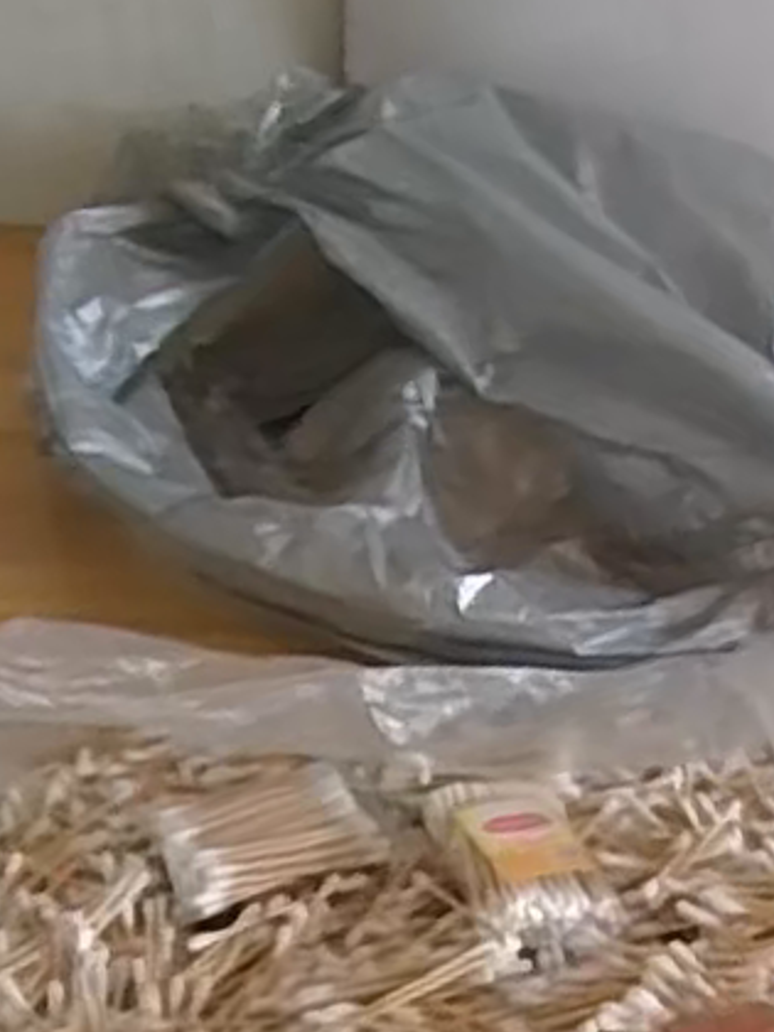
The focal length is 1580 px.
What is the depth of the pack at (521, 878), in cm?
58.1
